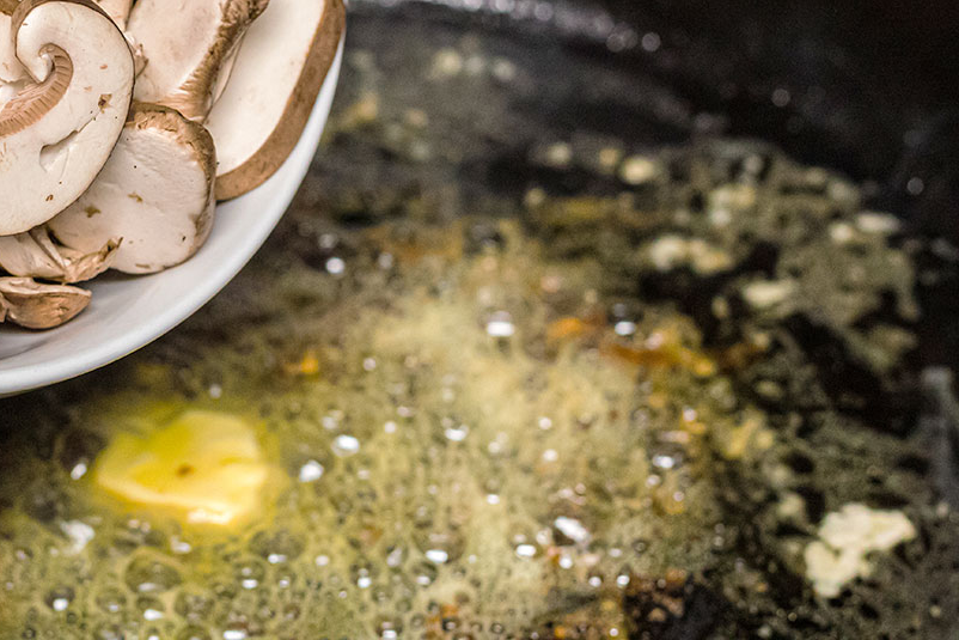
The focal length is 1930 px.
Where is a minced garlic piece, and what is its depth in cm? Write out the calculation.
Position in the image: (851, 546)
Opposite edges: (808, 576), (897, 511)
Apparent span = sqrt((897 - 808)**2 + (576 - 511)**2) = 110 px
True span ~ 1.7 cm
Distance from the camera = focal length * true span / apparent span = 1930 * 1.7 / 110 = 29.8 cm
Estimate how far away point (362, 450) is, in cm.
31.7
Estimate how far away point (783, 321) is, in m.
0.344
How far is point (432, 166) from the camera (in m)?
0.376
